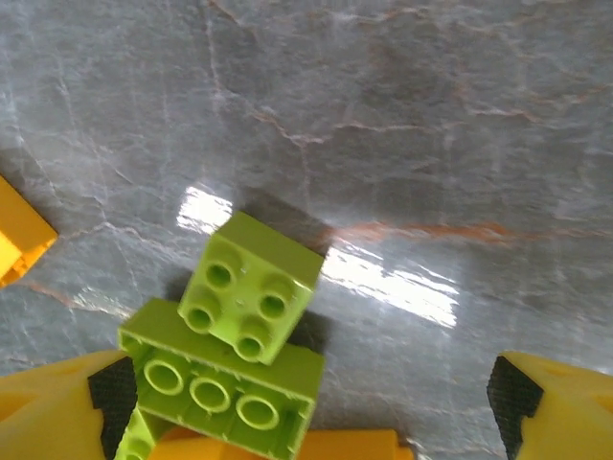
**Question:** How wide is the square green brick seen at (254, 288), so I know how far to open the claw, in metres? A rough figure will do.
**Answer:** roughly 0.03 m

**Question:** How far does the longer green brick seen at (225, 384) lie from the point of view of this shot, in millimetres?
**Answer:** I'd estimate 116 mm.

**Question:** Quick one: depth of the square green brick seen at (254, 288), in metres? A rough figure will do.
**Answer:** Maybe 0.10 m.

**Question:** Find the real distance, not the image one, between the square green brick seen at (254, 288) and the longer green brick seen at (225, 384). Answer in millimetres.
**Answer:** Estimated: 35 mm.

